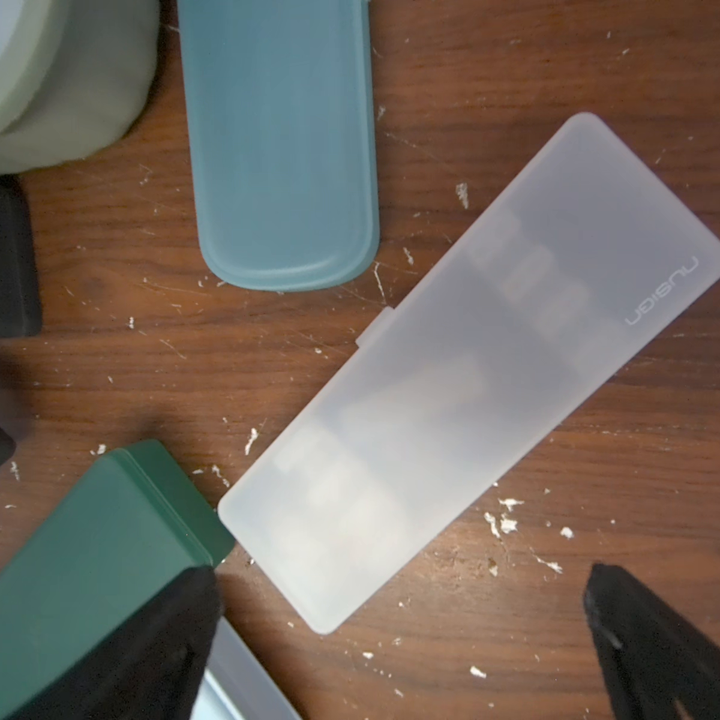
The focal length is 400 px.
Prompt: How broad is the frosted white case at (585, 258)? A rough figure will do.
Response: approximately 0.07m

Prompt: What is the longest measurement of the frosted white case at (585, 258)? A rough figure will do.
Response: approximately 0.19m

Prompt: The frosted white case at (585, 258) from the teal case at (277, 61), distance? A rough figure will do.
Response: approximately 0.14m

